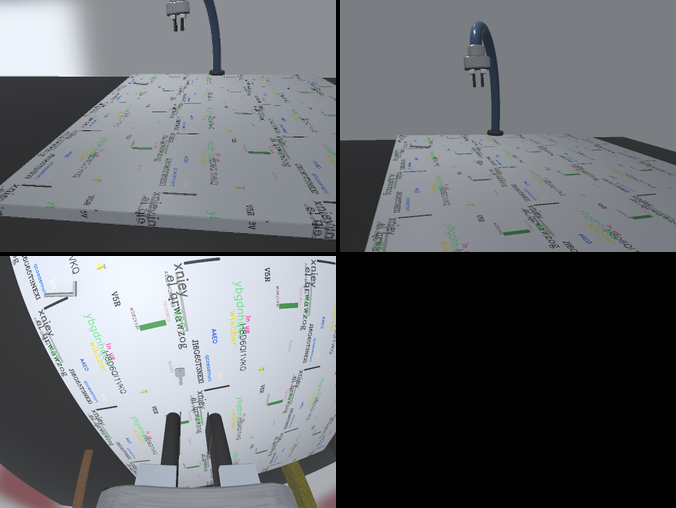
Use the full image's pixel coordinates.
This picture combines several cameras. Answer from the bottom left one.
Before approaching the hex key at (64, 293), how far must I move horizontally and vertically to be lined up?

0.245 meters to the left, then 0.111 meters up

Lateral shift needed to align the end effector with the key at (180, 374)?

0.015 meters to the left

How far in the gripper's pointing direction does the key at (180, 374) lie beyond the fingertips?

0.282 meters

